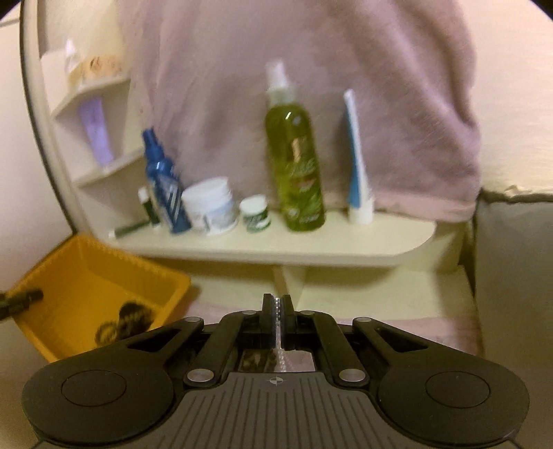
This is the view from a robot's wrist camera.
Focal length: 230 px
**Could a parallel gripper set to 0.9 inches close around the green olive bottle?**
no

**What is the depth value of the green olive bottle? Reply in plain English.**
The depth is 8.6 inches.

